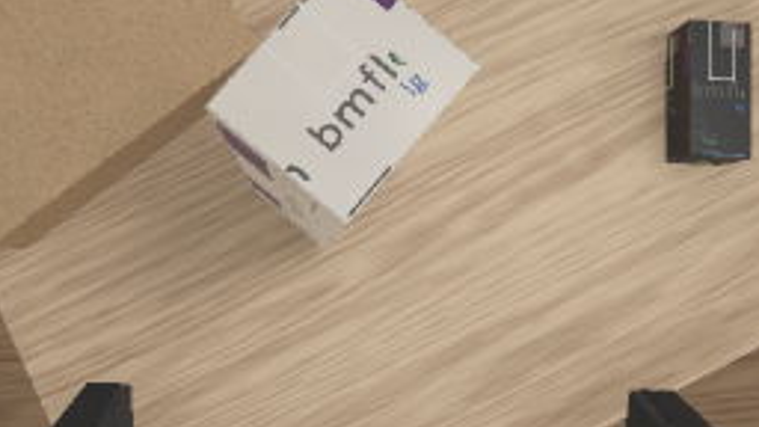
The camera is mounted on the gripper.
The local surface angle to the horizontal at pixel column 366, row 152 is 0°.
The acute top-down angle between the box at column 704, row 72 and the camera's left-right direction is 87°.
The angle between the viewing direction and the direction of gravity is 7°.
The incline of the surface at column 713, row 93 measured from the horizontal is 0°.
